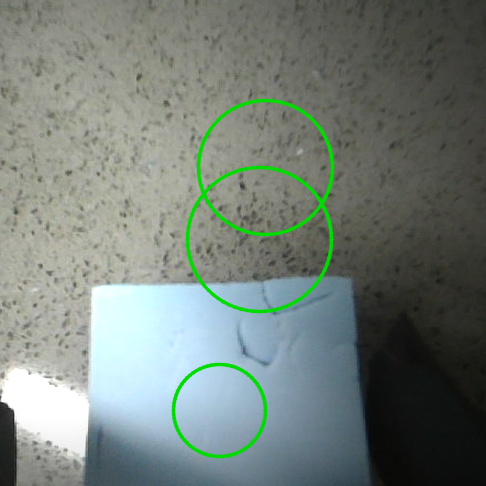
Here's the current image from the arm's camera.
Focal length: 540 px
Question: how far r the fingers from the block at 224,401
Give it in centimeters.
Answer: 0.8 centimetres

